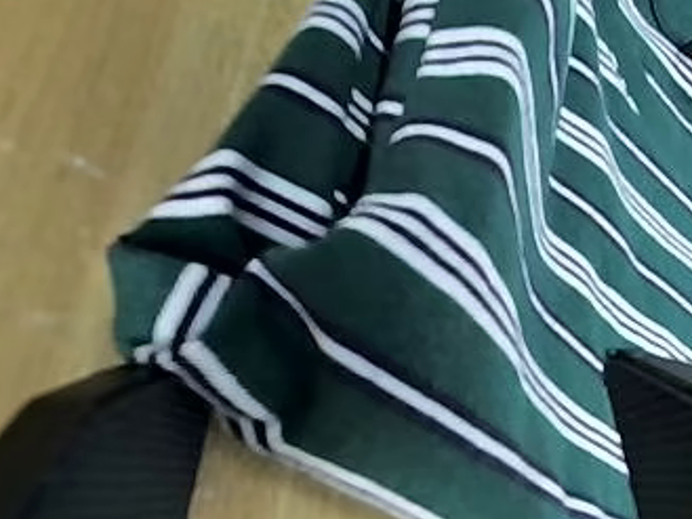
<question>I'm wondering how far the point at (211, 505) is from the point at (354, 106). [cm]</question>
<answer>7.8</answer>
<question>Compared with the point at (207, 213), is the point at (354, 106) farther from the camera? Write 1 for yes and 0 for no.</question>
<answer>1</answer>
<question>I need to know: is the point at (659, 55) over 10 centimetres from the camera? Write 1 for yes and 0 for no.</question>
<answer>1</answer>
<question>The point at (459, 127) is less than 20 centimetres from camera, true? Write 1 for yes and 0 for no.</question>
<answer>1</answer>
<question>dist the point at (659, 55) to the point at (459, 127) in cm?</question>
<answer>15.8</answer>
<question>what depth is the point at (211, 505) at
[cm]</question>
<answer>10.4</answer>
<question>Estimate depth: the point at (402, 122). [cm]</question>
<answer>12.1</answer>
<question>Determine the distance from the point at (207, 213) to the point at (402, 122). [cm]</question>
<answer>4.1</answer>
